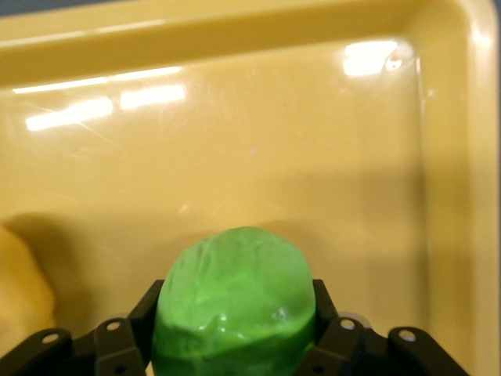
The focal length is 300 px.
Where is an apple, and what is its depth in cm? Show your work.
Position in the image: (233, 301)
Edge pixels: (158, 301), (315, 301)
Span in the image = 315 − 158 = 157 px
Physical span ≈ 6.3 cm
Distance from the camera = focal length × physical span / span in the image = 300 × 6.3 / 157 = 12.0 cm
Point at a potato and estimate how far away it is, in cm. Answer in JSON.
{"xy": [19, 283], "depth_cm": 16.6}
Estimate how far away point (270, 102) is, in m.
0.180
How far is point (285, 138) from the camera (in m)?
0.183
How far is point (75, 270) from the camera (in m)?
0.196
